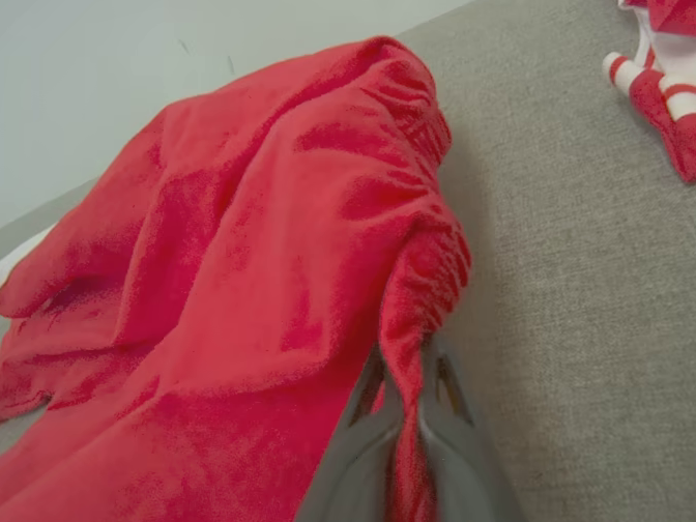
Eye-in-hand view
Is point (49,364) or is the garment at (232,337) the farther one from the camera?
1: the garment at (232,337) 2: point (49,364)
2: point (49,364)
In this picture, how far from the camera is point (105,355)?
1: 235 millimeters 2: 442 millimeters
1: 235 millimeters
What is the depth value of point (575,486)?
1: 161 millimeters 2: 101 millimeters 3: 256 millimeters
2: 101 millimeters
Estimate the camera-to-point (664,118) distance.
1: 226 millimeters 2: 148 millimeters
2: 148 millimeters
